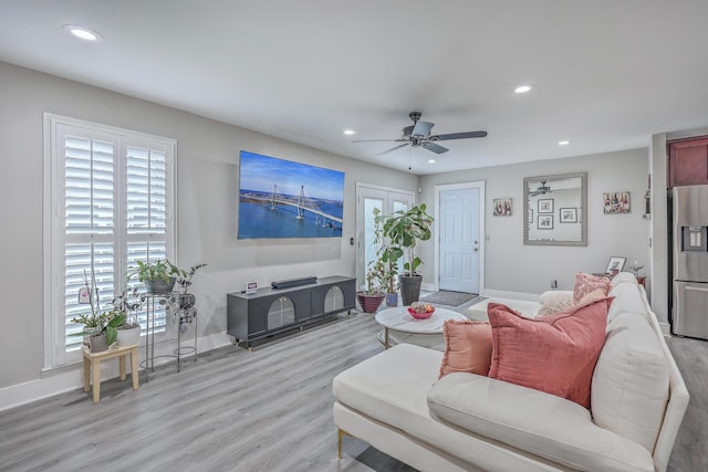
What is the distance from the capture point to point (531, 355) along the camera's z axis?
1.47m

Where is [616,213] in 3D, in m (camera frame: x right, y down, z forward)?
(4.02, -0.34, 5.22)

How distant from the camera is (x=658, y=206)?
4.17 metres

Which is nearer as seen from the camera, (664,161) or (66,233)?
(66,233)

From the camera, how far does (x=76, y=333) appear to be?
107 inches

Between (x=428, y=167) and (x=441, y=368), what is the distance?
517cm

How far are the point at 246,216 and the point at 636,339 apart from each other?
358cm

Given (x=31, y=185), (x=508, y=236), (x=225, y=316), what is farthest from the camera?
(x=508, y=236)

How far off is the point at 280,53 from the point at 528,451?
262cm

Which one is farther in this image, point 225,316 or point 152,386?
point 225,316

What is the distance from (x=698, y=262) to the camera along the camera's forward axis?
3961mm

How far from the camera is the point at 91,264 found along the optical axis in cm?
286

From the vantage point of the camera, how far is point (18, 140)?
2.55 m

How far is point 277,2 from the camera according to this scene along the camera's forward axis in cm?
183

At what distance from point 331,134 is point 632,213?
15.2 ft

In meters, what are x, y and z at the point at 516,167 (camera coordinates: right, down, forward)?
(2.90, -1.23, 6.11)

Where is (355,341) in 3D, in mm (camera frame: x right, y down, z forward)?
(19, 1217, 3953)

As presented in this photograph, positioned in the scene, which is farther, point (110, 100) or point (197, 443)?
point (110, 100)

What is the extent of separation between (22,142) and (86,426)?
6.96 feet

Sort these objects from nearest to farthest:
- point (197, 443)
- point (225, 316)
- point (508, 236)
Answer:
point (197, 443) → point (225, 316) → point (508, 236)

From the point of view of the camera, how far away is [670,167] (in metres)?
4.20

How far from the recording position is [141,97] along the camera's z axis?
316cm

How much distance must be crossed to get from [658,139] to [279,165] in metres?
4.66
